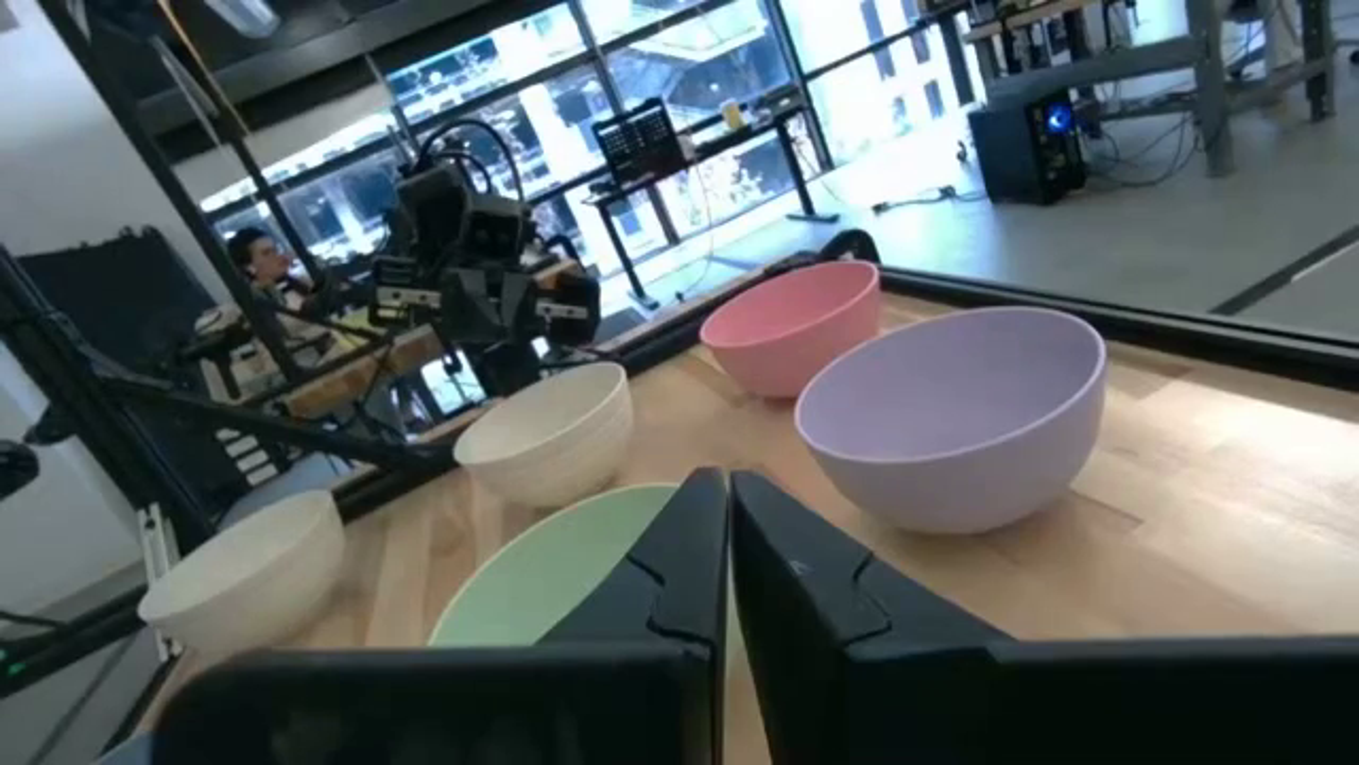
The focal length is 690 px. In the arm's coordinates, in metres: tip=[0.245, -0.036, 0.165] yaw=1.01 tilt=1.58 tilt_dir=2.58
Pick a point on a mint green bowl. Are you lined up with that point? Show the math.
Mint green bowl: pixel (536, 581)
Spot straight below the gripper: below the image
Offset right in the image ~ -0.139 m
Offset up in the image ~ 0.199 m
Image right, in the arm's axes = (cos(yaw), sin(yaw)) = (cos(1.01), sin(1.01)) = (0.532, 0.847)
Image up, in the arm's axes = (-sin(yaw), cos(yaw)) = (-0.847, 0.532)
Move = offset right * image right + offset up * image up = -0.139 * (0.532, 0.847) + 0.199 * (-0.847, 0.532) = (-0.243, -0.012) m
Target = tip + move = (0.245, -0.036) + (-0.243, -0.012) = (0.002, -0.048) m
Distance to move = sqrt((-0.243)**2 + (-0.012)**2) = 0.243 m
Lined up (within 0.02 m)? 0.243 >= 0.02, so no
